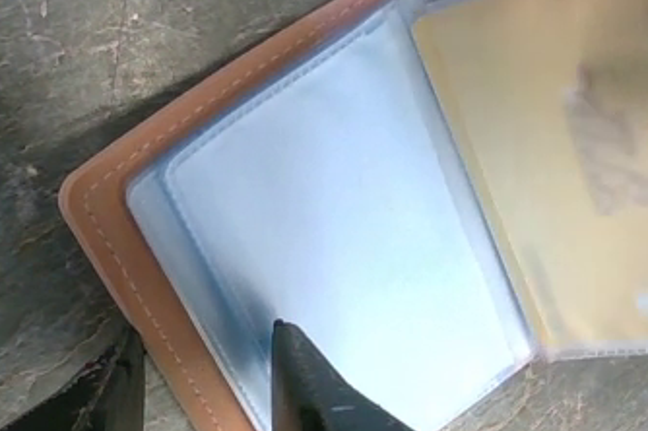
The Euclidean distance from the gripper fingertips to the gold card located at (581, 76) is 8.6cm.
